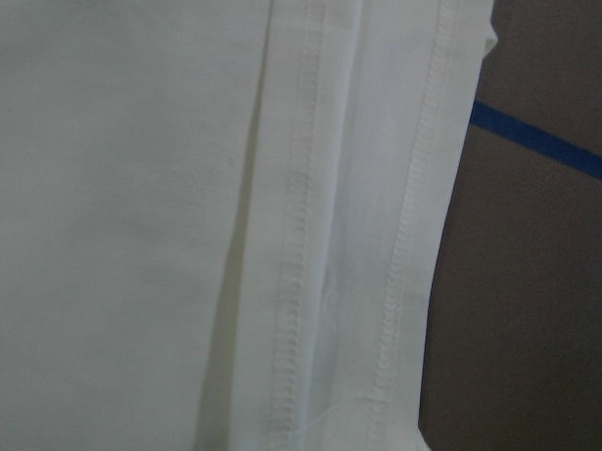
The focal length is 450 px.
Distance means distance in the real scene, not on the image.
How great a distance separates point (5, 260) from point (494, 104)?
0.183 metres

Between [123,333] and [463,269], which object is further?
[463,269]

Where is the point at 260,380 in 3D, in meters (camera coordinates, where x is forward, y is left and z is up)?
(0.148, 0.013, -0.050)

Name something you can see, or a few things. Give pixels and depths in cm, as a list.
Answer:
- stitched hems (293, 233): 15.2 cm

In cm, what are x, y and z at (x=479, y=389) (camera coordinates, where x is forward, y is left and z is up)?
(17.7, -6.9, -6.4)

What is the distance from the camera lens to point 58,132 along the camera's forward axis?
132 mm

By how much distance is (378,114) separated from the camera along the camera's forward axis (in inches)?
6.42

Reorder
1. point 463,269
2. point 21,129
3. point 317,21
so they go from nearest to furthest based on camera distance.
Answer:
1. point 21,129
2. point 317,21
3. point 463,269

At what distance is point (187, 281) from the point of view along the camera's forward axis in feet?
0.462

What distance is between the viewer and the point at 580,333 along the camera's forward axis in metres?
0.192

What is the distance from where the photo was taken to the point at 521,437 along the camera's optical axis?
18.2 cm

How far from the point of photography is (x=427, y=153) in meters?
0.169

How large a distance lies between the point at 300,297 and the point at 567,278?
0.120 meters

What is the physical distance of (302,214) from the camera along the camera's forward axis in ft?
0.502

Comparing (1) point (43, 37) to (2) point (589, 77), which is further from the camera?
(2) point (589, 77)

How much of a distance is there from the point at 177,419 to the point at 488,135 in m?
0.156

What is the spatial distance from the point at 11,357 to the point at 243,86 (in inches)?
4.17

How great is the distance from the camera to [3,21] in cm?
12.9
